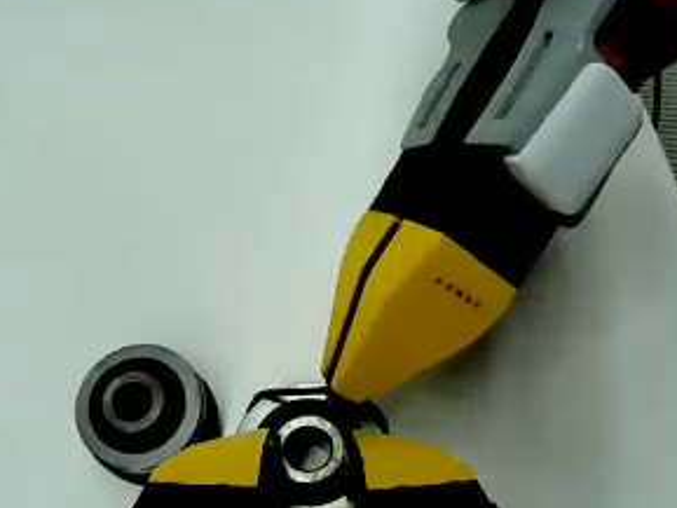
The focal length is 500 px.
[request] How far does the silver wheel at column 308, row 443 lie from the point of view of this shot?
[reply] 13.8 cm
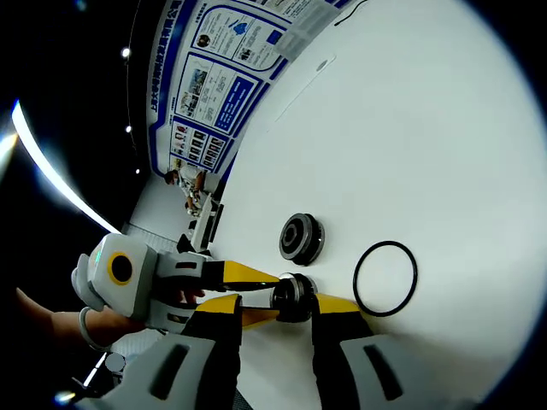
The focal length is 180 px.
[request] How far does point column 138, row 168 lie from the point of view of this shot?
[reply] 325.4 cm
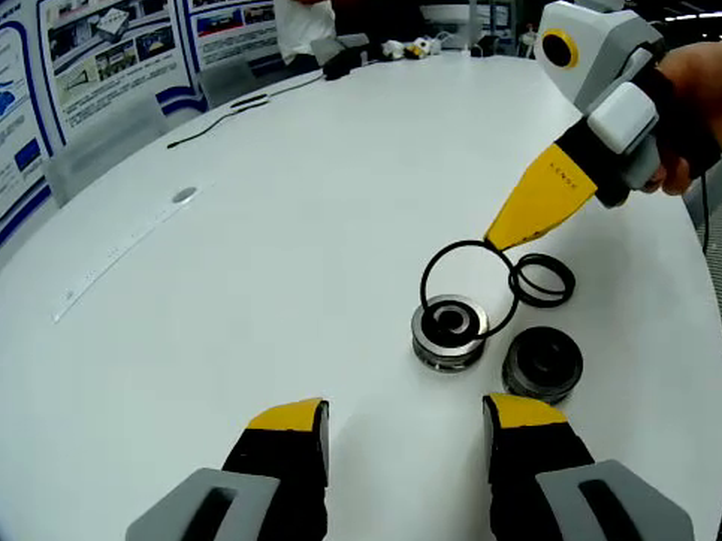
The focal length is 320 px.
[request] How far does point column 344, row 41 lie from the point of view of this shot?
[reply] 127.0 cm
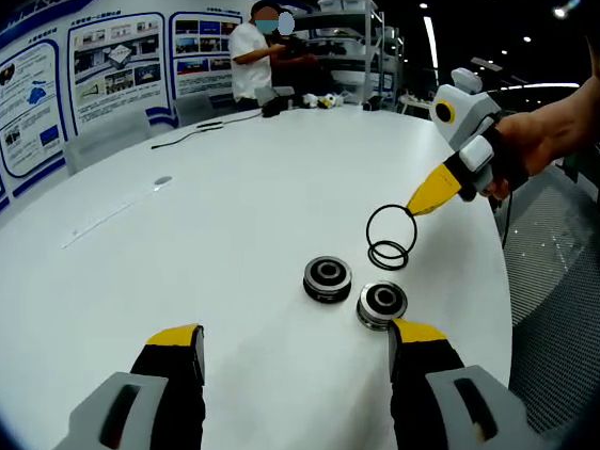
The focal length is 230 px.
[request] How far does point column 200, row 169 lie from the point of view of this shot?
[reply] 44.3 cm
